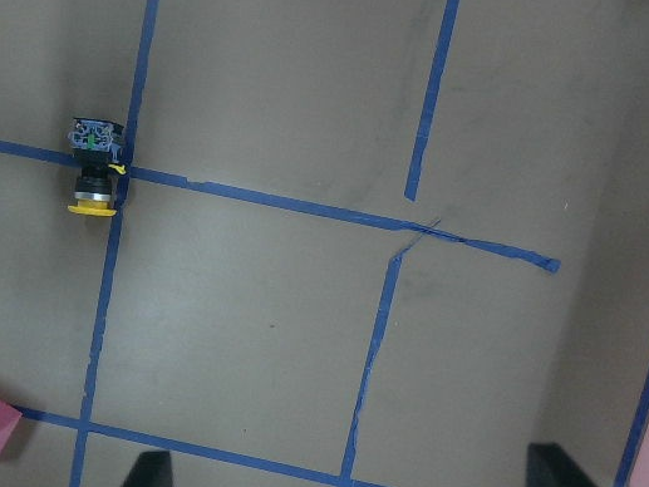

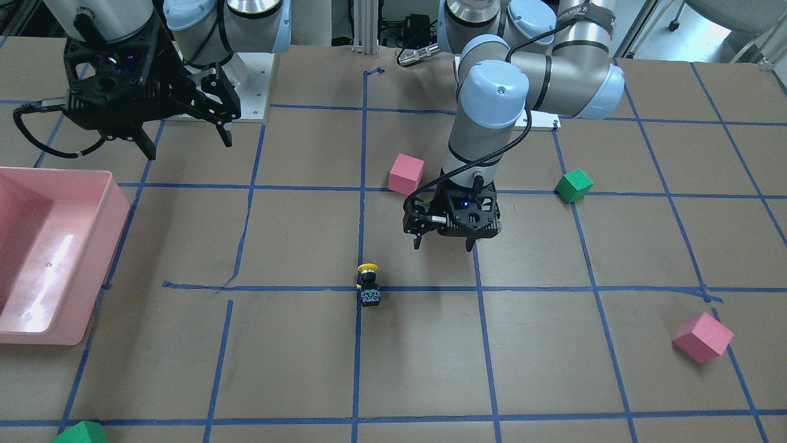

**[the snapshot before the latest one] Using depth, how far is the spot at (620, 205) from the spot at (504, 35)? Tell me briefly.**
Straight-line distance, the spot at (620, 205) to the spot at (504, 35): 17.0 centimeters.

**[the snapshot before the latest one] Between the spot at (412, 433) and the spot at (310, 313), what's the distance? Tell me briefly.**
The straight-line distance between the spot at (412, 433) and the spot at (310, 313) is 14.1 centimeters.

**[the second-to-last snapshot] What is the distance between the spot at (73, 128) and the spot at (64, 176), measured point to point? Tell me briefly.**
Between the spot at (73, 128) and the spot at (64, 176), the distance is 5.1 centimeters.

